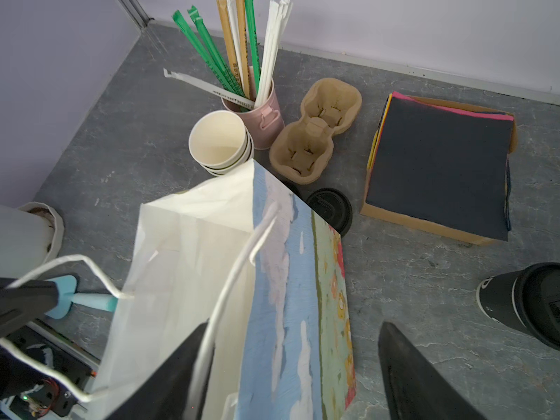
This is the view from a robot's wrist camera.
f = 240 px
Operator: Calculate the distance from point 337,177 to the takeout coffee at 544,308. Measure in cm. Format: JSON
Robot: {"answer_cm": 31.7}
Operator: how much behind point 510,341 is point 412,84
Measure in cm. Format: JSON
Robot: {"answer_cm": 13.9}
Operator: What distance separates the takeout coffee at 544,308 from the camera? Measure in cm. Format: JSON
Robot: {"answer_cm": 23.6}
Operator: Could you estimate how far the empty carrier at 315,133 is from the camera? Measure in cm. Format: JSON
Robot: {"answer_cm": 42.6}
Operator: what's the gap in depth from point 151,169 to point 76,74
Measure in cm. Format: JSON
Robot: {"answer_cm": 9.6}
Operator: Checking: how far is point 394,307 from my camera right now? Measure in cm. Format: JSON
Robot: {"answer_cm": 37.5}
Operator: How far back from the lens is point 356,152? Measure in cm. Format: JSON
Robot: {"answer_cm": 45.6}
